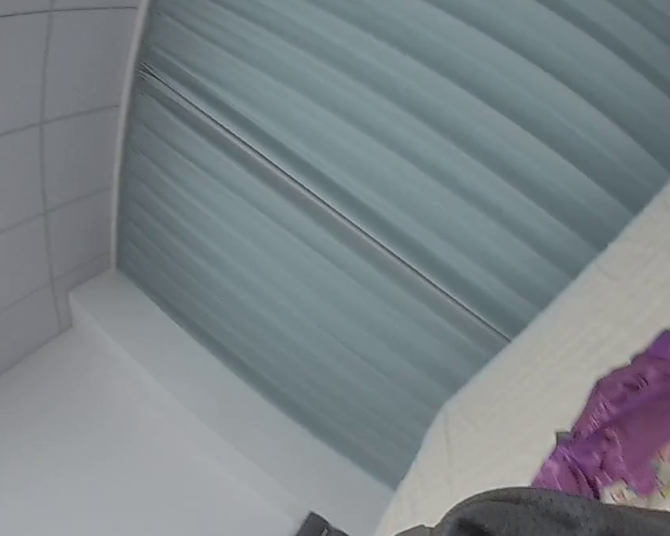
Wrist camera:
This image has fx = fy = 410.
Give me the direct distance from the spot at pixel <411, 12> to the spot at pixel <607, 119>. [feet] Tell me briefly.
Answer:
About 2.7 feet apart.
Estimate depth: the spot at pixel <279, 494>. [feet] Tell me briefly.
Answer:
It's roughly 8.4 feet from the lens.
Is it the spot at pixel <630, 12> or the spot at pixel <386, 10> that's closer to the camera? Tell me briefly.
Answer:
It looks like the spot at pixel <630, 12> is nearer.
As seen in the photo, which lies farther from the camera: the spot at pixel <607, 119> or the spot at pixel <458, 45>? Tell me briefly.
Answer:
The spot at pixel <458, 45> is the more distant one.
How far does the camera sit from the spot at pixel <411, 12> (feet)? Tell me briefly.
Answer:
The camera is 4.7 feet from the spot at pixel <411, 12>.
